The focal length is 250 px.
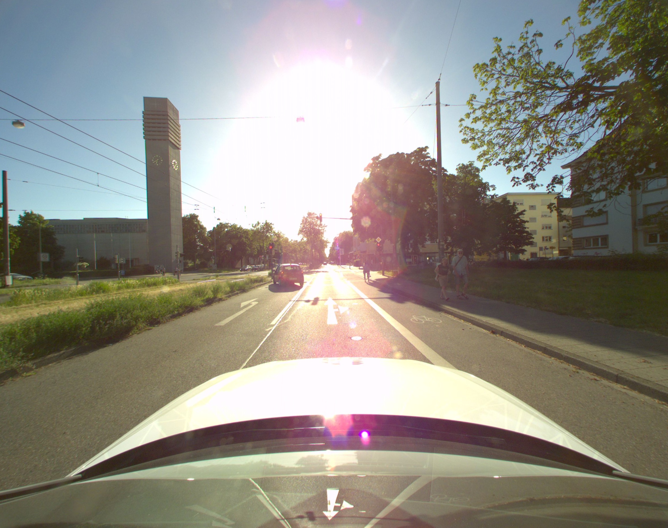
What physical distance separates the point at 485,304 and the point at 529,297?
63.9 inches

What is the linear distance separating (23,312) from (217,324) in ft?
24.5

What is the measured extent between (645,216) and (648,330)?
502 cm

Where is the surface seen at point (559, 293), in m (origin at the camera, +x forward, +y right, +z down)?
(8.82, 7.78, 1.06)

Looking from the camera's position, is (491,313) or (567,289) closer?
(491,313)

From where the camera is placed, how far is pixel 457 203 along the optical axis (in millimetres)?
24976

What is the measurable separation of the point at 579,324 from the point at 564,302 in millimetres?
1930

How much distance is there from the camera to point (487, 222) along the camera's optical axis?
22487mm

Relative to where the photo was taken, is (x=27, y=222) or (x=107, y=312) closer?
(x=107, y=312)

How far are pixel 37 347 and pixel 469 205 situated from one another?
28.9m

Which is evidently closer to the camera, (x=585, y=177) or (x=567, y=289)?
(x=585, y=177)

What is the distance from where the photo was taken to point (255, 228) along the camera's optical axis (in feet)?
200

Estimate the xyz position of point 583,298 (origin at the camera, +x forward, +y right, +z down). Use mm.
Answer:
(7295, 7147, 1023)

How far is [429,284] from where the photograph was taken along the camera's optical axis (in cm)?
1395

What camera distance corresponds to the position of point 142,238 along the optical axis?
69.8 metres

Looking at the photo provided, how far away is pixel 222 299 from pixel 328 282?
29.4ft

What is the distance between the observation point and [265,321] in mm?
6622

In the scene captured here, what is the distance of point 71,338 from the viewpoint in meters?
4.61

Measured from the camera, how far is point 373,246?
2164 inches

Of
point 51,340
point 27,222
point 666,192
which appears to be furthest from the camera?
point 27,222

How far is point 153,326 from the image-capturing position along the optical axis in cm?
635

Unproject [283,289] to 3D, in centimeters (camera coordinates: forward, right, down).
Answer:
(1435, -314, 154)

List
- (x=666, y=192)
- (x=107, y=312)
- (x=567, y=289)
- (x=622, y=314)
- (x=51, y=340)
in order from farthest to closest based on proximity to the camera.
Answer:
(x=666, y=192) → (x=567, y=289) → (x=622, y=314) → (x=107, y=312) → (x=51, y=340)
